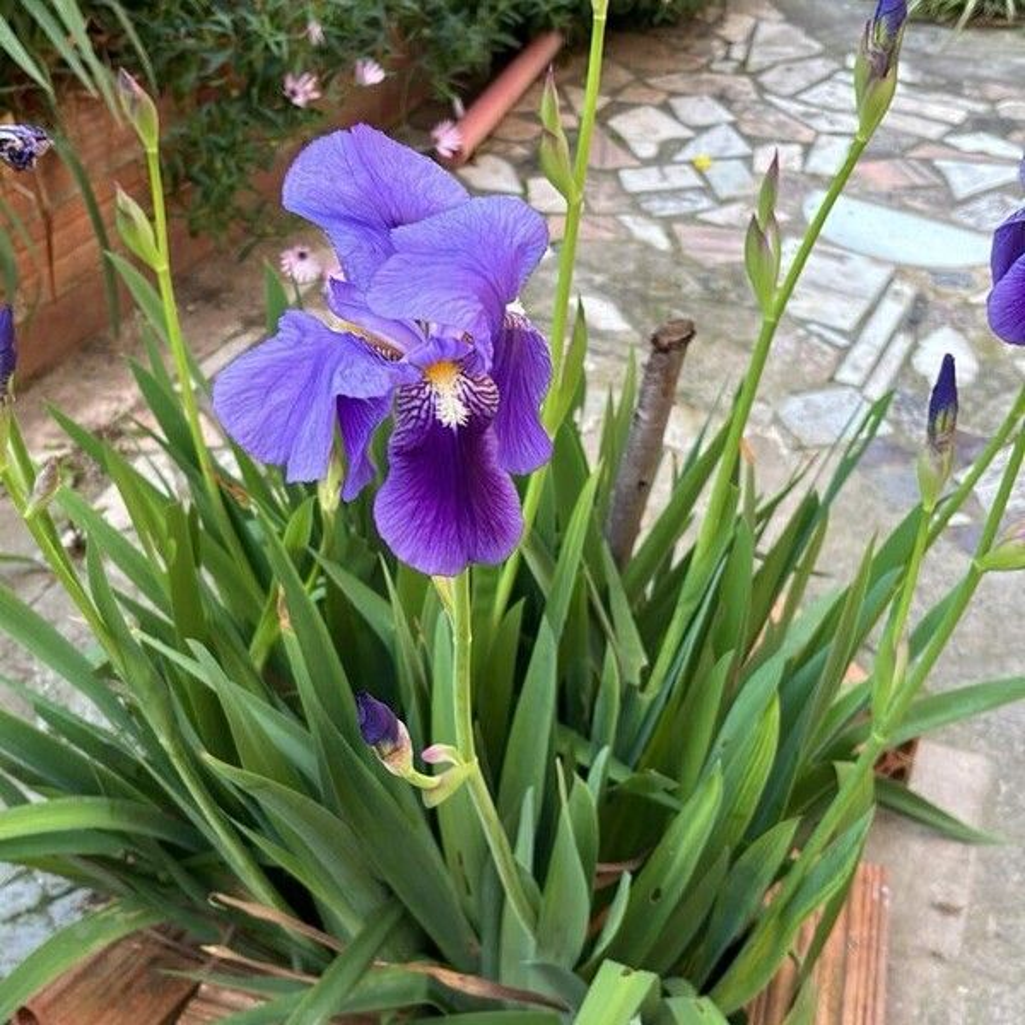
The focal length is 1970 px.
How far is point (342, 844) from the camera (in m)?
0.82
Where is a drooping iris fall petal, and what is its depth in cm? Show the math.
Pixel: (298, 393)
Endpoints: (231, 436), (368, 347)
Apparent span = √((368 - 231)² + (436 - 347)²) = 163 px
Physical span ≈ 5.0 cm
Depth = focal length × physical span / apparent span = 1970 × 5.0 / 163 = 60.4 cm
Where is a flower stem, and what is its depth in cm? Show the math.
Pixel: (187, 361)
Endpoints: (146, 149), (255, 590)
Apparent span = √((255 - 146)² + (590 - 149)²) = 454 px
Physical span ≈ 19.7 cm
Depth = focal length × physical span / apparent span = 1970 × 19.7 / 454 = 85.5 cm
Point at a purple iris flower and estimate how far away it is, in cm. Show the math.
Pixel: (405, 352)
Endpoints: (378, 134), (436, 574)
Apparent span = √((436 - 378)² + (574 - 134)²) = 444 px
Physical span ≈ 13.5 cm
Depth = focal length × physical span / apparent span = 1970 × 13.5 / 444 = 59.9 cm
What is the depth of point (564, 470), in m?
1.00
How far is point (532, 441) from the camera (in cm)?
61.6
